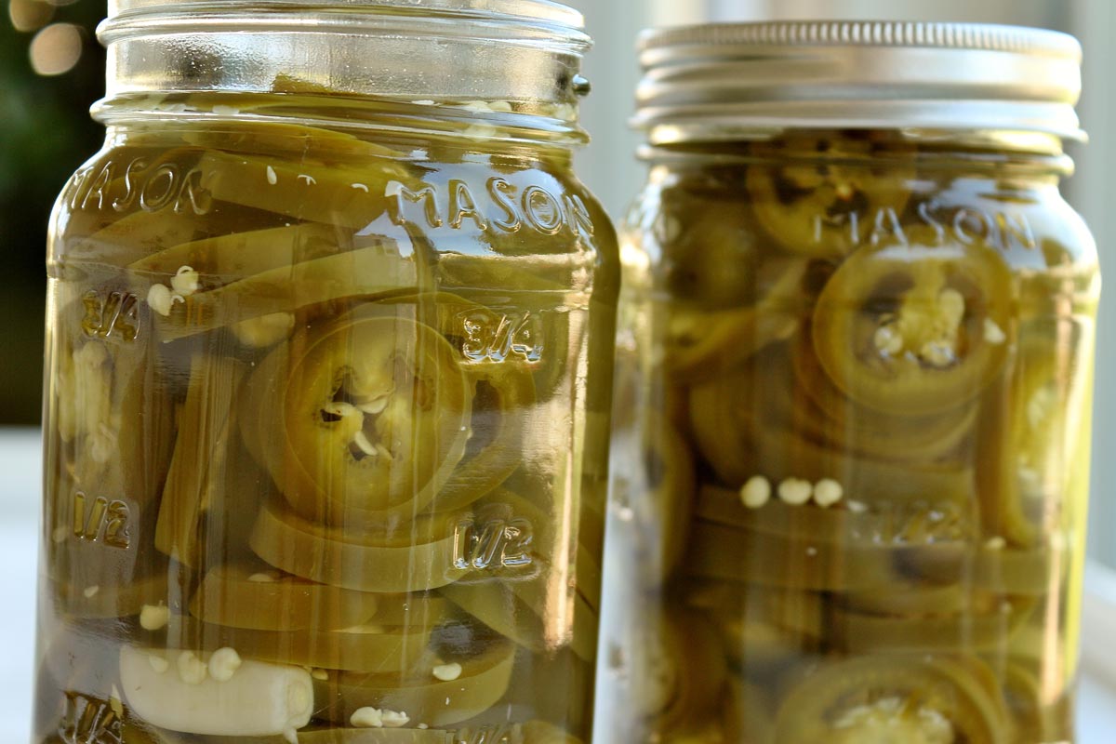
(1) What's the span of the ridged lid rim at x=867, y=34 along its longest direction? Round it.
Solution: 3 inches
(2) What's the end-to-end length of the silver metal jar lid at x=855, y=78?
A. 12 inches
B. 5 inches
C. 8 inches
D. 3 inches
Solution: D
